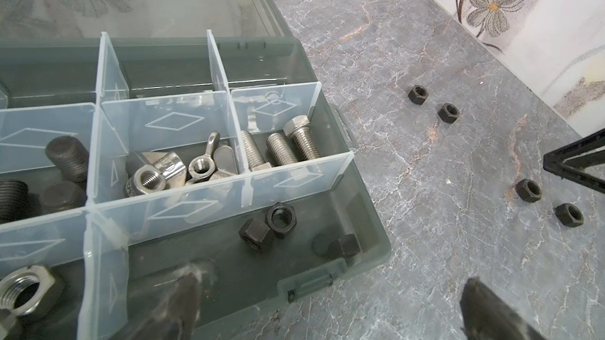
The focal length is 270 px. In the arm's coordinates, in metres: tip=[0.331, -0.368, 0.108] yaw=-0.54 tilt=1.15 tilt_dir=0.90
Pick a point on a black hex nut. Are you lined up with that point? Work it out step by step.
Black hex nut: at (417, 94)
Spot straight below the gripper: (285, 322)
Gap right in the image ~ 0.136 m
Gap up in the image ~ 0.216 m
Image right, in the arm's axes = (cos(yaw), sin(yaw)) = (cos(-0.54), sin(-0.54)) = (0.858, -0.514)
Image up, in the arm's axes = (-sin(yaw), cos(yaw)) = (0.514, 0.858)
Move = gap right * image right + gap up * image up = 0.136 * (0.858, -0.514) + 0.216 * (0.514, 0.858) = (0.228, 0.115) m
Goal = tip + move = (0.331, -0.368) + (0.228, 0.115) = (0.559, -0.253) m
Distance to move = sqrt(0.228**2 + 0.115**2) = 0.255 m
Lined up (within 0.02 m)? 0.255 >= 0.02, so no
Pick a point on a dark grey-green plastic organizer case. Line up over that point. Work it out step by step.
Dark grey-green plastic organizer case: at (82, 50)
Spot straight below the gripper: (285, 322)
Gap right in the image ~ -0.166 m
Gap up in the image ~ 0.147 m
Image right, in the arm's axes = (cos(yaw), sin(yaw)) = (cos(-0.54), sin(-0.54)) = (0.858, -0.514)
Image up, in the arm's axes = (-sin(yaw), cos(yaw)) = (0.514, 0.858)
Move = gap right * image right + gap up * image up = -0.166 * (0.858, -0.514) + 0.147 * (0.514, 0.858) = (-0.067, 0.211) m
Goal = tip + move = (0.331, -0.368) + (-0.067, 0.211) = (0.264, -0.157) m
Distance to move = sqrt((-0.067)**2 + 0.211**2) = 0.221 m
Already lined up (within 0.02 m)? 0.221 >= 0.02, so no
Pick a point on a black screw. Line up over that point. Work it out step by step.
Black screw: at (66, 151)
Spot straight below the gripper: (285, 322)
Gap right in the image ~ -0.137 m
Gap up in the image ~ 0.069 m
Image right, in the arm's axes = (cos(yaw), sin(yaw)) = (cos(-0.54), sin(-0.54)) = (0.858, -0.514)
Image up, in the arm's axes = (-sin(yaw), cos(yaw)) = (0.514, 0.858)
Move = gap right * image right + gap up * image up = -0.137 * (0.858, -0.514) + 0.069 * (0.514, 0.858) = (-0.082, 0.130) m
Goal = tip + move = (0.331, -0.368) + (-0.082, 0.130) = (0.249, -0.238) m
Distance to move = sqrt((-0.082)**2 + 0.130**2) = 0.154 m
Already lined up (within 0.02 m)? 0.154 >= 0.02, so no
